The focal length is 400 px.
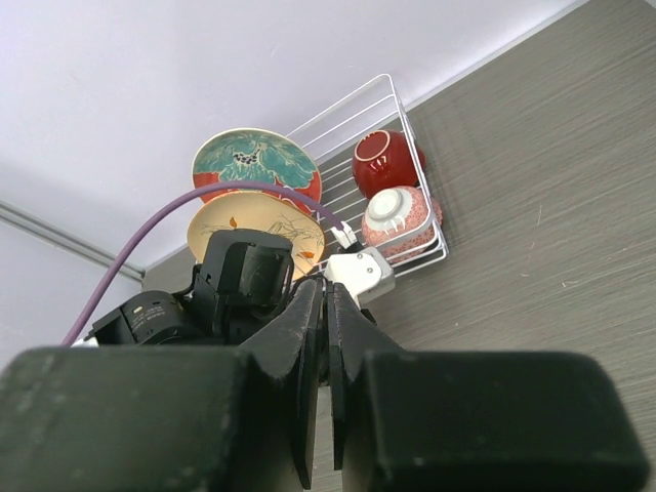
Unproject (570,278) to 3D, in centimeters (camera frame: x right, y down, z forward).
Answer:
(25.8, 3.5, 42.6)

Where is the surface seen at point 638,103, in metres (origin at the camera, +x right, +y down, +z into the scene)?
(0.369, -0.170, 0.475)

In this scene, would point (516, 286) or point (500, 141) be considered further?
point (500, 141)

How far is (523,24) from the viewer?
2.101 feet

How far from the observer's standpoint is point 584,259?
427 mm

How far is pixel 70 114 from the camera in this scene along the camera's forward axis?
71.1cm

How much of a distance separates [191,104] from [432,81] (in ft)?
1.410

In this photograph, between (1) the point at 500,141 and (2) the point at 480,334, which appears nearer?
(2) the point at 480,334

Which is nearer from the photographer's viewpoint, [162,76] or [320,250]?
[320,250]

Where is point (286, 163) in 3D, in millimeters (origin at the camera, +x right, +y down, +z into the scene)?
(-70, -133, 651)

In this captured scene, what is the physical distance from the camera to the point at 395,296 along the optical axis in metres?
0.545

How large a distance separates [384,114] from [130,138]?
48.3cm

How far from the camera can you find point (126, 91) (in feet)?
2.251

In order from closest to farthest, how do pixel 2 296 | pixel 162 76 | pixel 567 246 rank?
pixel 567 246
pixel 162 76
pixel 2 296

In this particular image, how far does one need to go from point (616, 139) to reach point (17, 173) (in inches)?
40.25

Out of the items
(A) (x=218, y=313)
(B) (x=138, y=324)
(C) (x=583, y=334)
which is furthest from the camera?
(C) (x=583, y=334)

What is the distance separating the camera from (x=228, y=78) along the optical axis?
2.235 ft

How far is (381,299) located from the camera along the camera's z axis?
1.825 ft

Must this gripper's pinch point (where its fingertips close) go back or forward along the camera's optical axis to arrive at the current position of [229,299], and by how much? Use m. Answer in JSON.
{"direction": "forward", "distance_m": 0.177}

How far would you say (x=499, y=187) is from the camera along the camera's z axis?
0.531 m

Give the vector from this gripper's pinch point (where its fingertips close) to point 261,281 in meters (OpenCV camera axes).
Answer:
(-0.054, 0.012, 0.189)

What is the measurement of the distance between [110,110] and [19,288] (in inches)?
16.98

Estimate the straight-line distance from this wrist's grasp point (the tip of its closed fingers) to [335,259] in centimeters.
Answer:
23.1

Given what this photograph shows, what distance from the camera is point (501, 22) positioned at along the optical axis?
63.9cm

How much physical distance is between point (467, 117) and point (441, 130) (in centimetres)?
4.4

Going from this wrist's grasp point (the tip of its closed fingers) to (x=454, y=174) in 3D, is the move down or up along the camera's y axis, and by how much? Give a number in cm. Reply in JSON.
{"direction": "up", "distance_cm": 12.1}

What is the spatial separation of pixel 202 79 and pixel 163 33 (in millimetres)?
88
